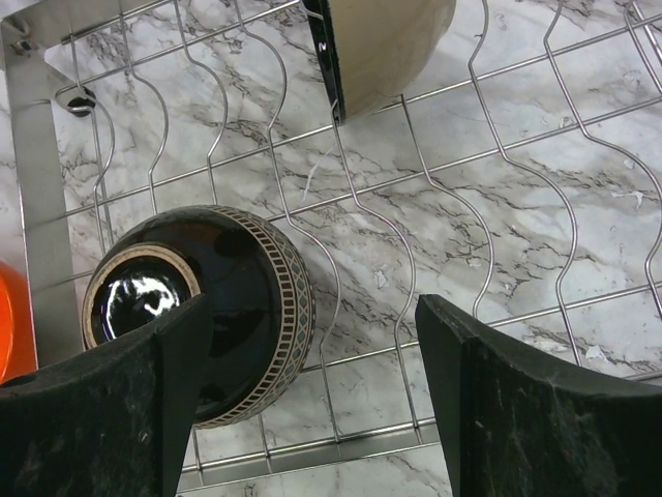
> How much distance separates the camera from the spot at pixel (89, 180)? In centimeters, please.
30.5cm
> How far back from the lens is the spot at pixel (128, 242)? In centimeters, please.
18.1cm
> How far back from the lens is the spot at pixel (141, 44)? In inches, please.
12.4in
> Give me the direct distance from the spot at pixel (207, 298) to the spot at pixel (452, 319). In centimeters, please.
8.3cm
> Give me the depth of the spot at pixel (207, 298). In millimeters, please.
143mm
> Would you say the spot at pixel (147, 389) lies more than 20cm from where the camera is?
no
